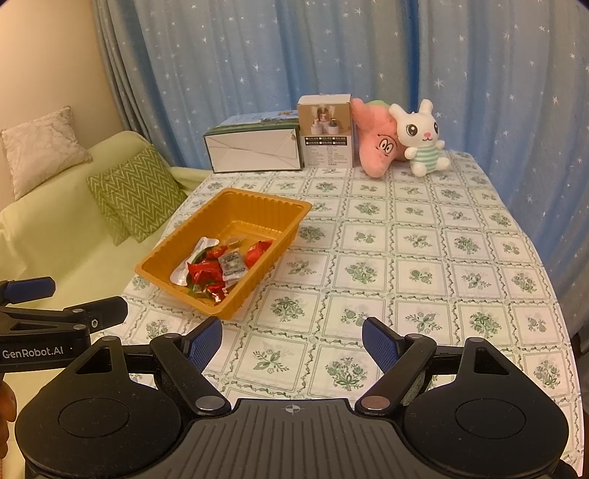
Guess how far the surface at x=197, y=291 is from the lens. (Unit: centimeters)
44.7 cm
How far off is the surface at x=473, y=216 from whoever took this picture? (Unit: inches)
20.3 in
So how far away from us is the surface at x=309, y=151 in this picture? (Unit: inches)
28.9 in
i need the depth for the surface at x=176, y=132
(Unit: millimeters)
1358 mm
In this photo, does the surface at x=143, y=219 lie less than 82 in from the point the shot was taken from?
yes
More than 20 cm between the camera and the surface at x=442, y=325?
yes
